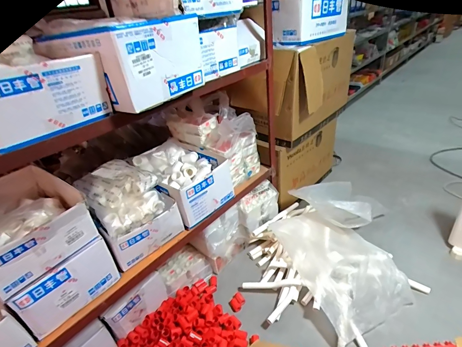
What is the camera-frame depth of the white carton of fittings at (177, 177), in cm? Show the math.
Opposite edges: (164, 142), (219, 208)
True span parallel to the image plane ≈ 28.7 cm
Apparent span = √((219 − 164)² + (208 − 142)²) = 86 px
Focal length ≈ 270 px
Distance from the camera = focal length × true span ÷ apparent span = 270 × 28.7 ÷ 86 = 90.1 cm
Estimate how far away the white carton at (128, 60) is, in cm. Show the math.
Opposite edges: (35, 50), (199, 43)
True span parallel to the image plane ≈ 34.6 cm
Apparent span = √((199 − 35)² + (50 − 43)²) = 164 px
Distance from the camera = focal length × true span ÷ apparent span = 270 × 34.6 ÷ 164 = 57.0 cm
